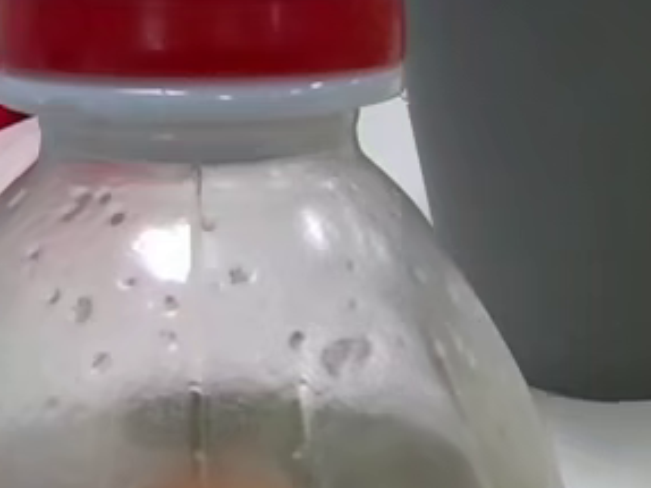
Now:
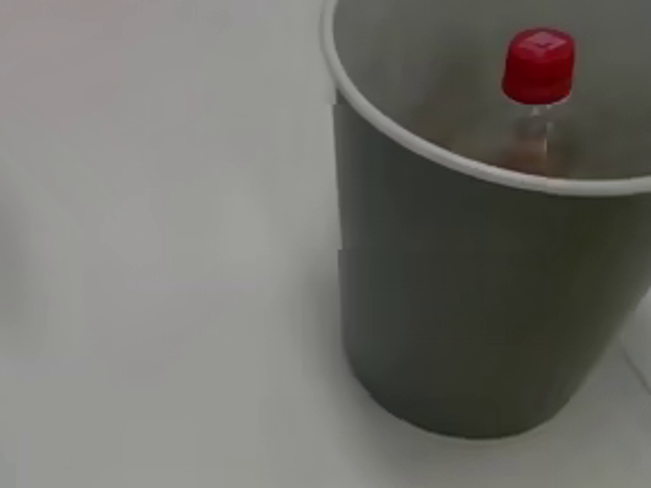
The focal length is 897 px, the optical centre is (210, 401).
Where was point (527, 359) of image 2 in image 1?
out of view
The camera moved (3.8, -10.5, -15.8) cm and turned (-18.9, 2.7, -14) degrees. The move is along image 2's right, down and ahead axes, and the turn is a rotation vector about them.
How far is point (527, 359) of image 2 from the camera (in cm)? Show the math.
Match in image 1: out of view, so can't triangulate
Depth ≈ 45.2 cm
